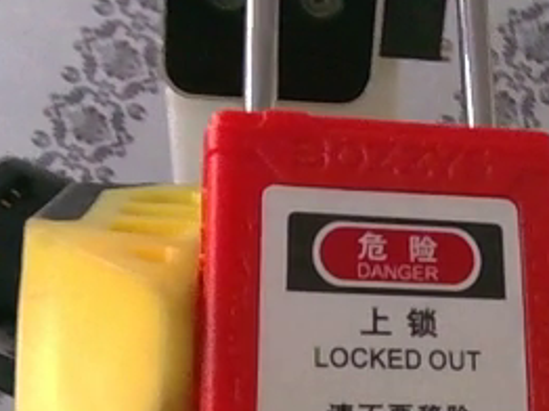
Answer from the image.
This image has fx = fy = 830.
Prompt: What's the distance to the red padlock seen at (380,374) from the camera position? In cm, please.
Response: The depth is 7.9 cm.

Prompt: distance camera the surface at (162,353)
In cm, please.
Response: 8.2 cm, roughly.

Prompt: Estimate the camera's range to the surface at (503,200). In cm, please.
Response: The surface at (503,200) sits about 8.5 cm away.

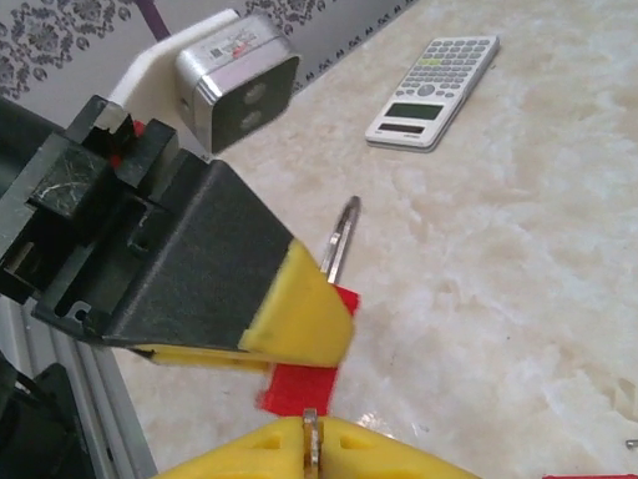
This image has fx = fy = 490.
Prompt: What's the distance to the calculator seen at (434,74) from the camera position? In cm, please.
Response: The depth is 53.7 cm.

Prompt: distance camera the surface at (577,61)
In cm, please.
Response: 48.5 cm, roughly.

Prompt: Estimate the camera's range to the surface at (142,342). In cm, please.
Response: The surface at (142,342) sits about 12.5 cm away.

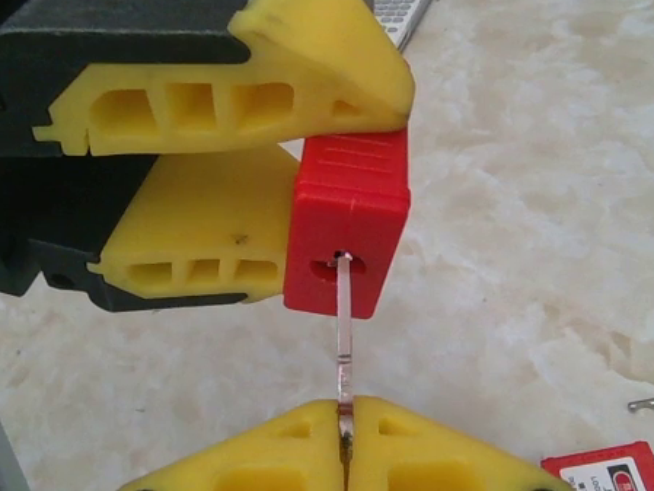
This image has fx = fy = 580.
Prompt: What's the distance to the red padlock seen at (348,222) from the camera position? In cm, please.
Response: The depth is 10.1 cm.

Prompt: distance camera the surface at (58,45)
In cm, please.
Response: 8.3 cm, roughly.

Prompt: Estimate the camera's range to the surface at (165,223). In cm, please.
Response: The surface at (165,223) sits about 13.1 cm away.

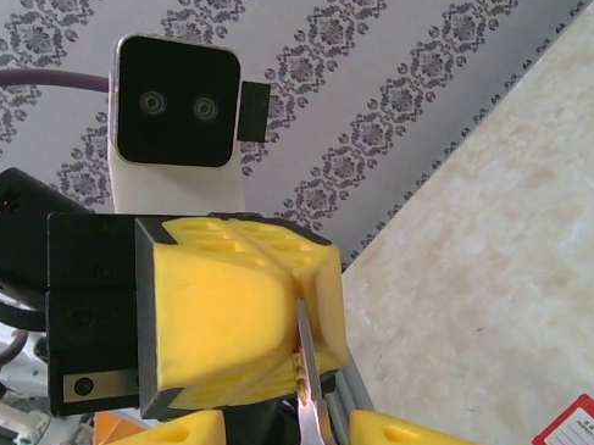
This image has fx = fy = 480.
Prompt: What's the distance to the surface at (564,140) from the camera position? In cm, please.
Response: The depth is 47.1 cm.

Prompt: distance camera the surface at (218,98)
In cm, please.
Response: 16.8 cm, roughly.

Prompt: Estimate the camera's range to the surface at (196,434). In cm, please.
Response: The surface at (196,434) sits about 7.6 cm away.

